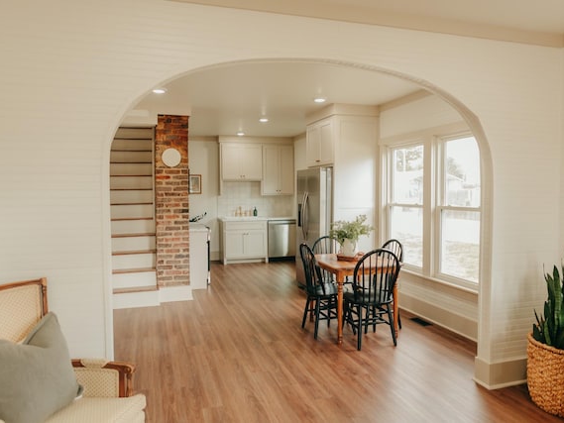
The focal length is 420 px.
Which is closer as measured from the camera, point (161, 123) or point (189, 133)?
point (161, 123)

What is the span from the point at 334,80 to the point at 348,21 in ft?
5.40

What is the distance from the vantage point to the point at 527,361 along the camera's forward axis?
303cm

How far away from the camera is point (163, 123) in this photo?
556 cm

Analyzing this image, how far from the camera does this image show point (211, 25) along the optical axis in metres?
2.46

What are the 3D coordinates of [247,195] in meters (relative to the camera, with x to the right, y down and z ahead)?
(-0.75, -0.34, 9.08)

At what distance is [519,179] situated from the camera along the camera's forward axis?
3162mm

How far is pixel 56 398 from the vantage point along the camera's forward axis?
1830 mm

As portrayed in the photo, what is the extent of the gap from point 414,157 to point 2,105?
422 centimetres

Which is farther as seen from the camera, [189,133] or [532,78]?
[189,133]

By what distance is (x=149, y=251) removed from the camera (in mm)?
5803

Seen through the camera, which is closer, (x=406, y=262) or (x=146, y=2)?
(x=146, y=2)

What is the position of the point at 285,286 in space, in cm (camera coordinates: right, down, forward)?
(6, 117, 655)

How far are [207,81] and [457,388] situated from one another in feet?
11.8

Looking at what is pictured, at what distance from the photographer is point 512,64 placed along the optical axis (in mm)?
3143

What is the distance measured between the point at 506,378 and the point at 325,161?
3.46 m

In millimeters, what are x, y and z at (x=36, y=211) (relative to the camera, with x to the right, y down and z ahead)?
(-1285, 0, 2205)

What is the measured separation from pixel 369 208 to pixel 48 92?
431 cm

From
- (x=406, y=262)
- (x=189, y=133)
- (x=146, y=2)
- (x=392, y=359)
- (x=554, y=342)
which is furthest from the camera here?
(x=189, y=133)

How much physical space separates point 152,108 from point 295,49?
3.40m

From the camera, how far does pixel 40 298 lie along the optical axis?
2.12 m

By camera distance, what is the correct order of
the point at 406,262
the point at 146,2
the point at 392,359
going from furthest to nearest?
the point at 406,262, the point at 392,359, the point at 146,2

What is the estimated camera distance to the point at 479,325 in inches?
127
